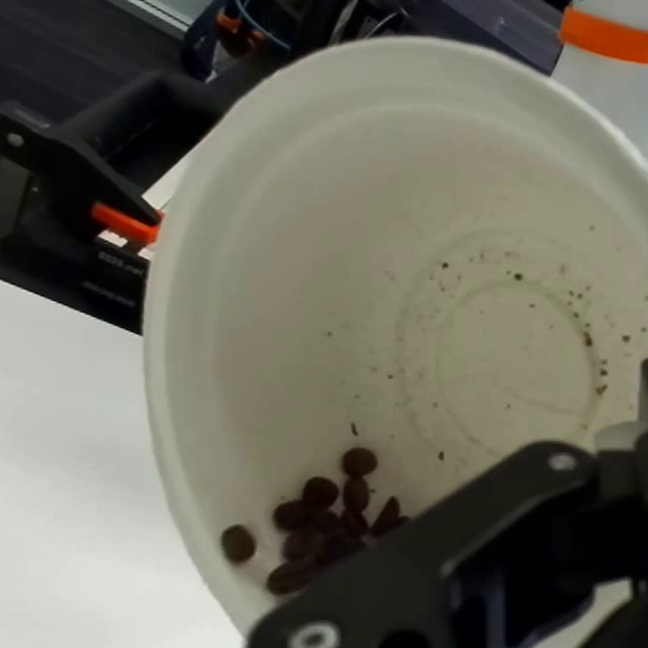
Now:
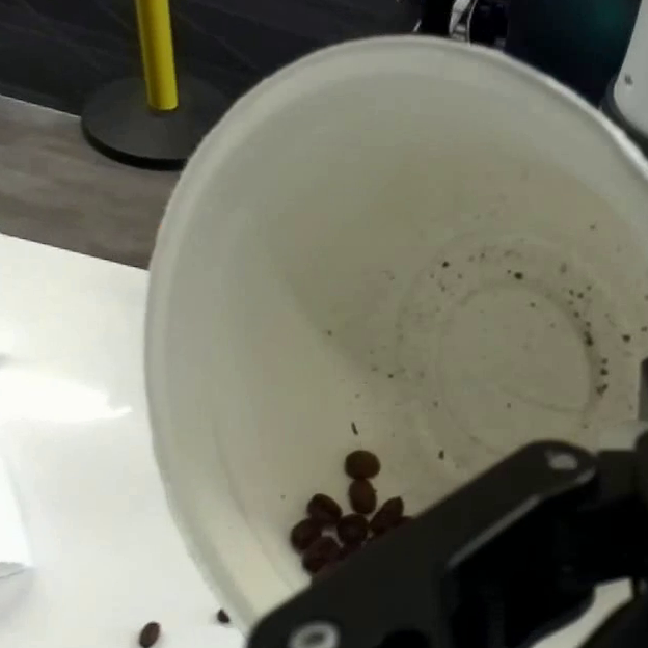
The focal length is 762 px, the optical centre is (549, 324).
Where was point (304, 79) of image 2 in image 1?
moved
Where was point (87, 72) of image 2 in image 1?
out of view
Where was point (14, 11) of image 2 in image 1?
out of view
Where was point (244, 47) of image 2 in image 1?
[1, 96]
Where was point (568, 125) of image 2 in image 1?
moved
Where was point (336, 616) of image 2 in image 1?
on the gripper
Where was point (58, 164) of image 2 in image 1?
out of view
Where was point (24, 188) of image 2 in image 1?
out of view
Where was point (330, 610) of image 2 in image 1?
on the gripper
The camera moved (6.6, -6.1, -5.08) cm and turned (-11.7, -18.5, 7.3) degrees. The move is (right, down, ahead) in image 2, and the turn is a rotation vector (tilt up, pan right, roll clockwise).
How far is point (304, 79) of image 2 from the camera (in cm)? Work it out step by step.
Same point in image 1: it moved, so can't triangulate
Estimated depth ≈ 16.2 cm
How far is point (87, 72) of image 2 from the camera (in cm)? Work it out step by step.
Same point in image 1: out of view, so can't triangulate
Estimated depth ≈ 195.5 cm
